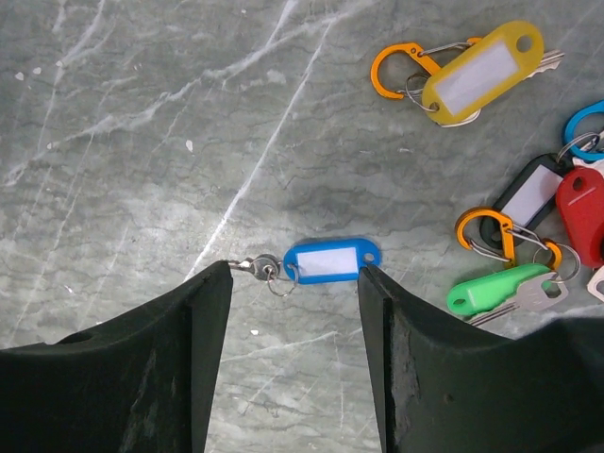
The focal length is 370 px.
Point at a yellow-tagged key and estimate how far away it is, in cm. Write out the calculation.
Pixel: (508, 54)
Endpoints: (467, 50), (499, 95)
Size in pixels = √((499 - 467)² + (95 - 50)²) = 55 px
Actual size ≈ 2.1 cm
Distance = focal length × actual size / size in pixels = 370 × 2.1 / 55 = 14.1 cm
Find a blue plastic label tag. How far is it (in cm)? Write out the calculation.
Pixel: (322, 261)
Endpoints: (283, 265), (381, 256)
Size in pixels = √((381 - 283)² + (265 - 256)²) = 98 px
Actual size ≈ 5.0 cm
Distance = focal length × actual size / size in pixels = 370 × 5.0 / 98 = 18.9 cm
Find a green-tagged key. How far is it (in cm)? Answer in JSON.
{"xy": [470, 297], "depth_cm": 17.9}
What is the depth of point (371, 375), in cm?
12.1
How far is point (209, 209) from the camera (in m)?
0.192
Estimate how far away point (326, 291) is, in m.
0.197
